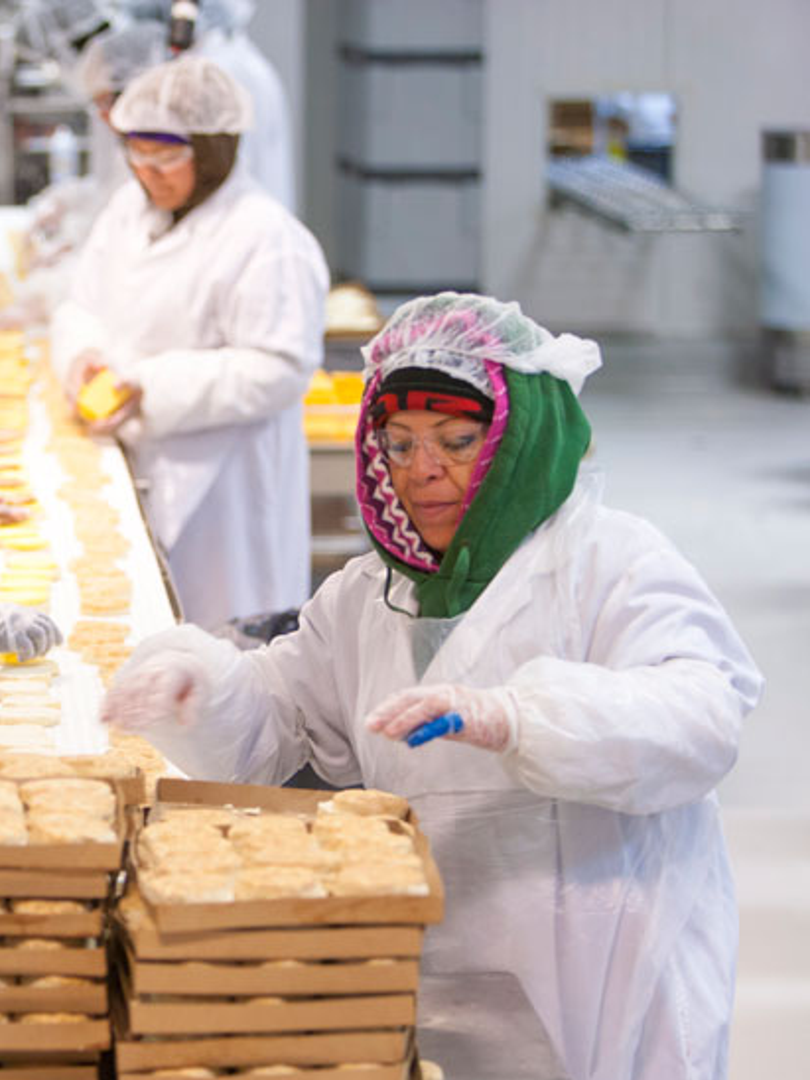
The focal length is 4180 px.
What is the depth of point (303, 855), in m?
3.60
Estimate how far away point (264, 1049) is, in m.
3.63
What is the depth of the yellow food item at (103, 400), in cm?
758.7
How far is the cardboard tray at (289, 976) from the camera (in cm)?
361.3
